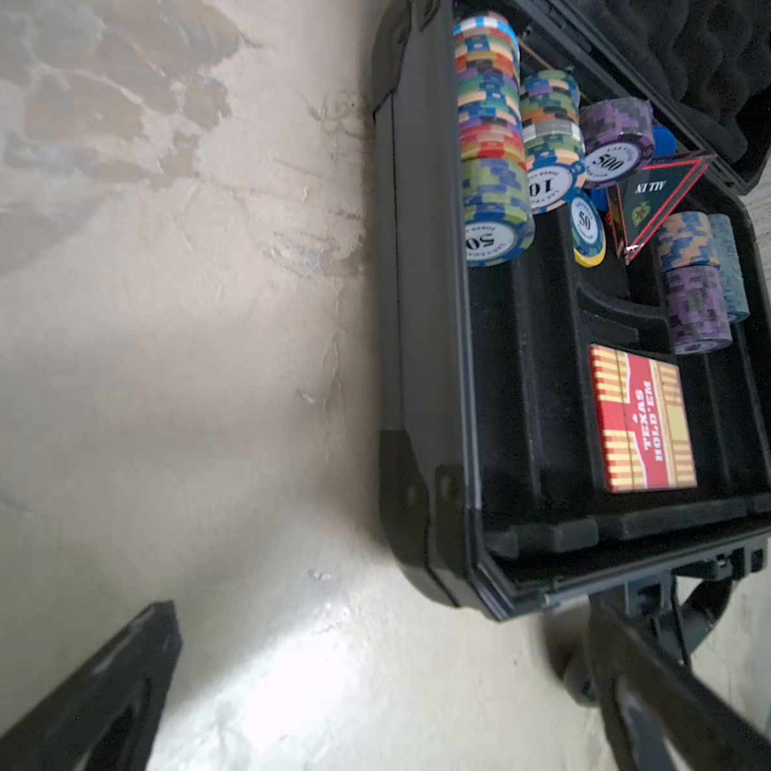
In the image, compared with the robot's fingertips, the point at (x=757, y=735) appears lower.
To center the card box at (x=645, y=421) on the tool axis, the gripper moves 13.6 cm to the right and 3.3 cm down.
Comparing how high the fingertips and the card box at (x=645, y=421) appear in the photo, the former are lower.
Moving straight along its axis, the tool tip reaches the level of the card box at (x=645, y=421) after 12.7 cm.
